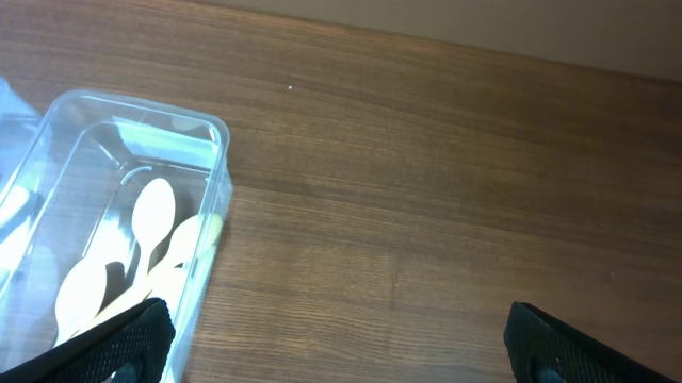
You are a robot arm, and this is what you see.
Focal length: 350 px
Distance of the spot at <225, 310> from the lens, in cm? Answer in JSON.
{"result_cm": 31.2}

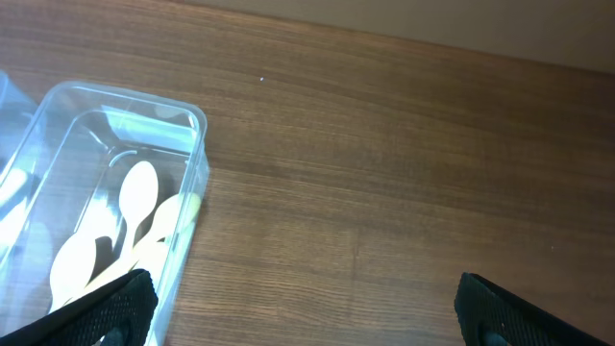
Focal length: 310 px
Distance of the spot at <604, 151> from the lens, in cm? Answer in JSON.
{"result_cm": 43.8}

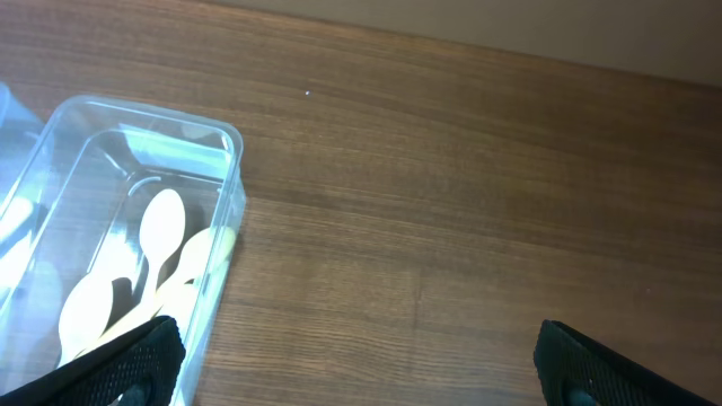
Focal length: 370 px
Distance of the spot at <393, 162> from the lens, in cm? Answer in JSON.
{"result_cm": 38.8}

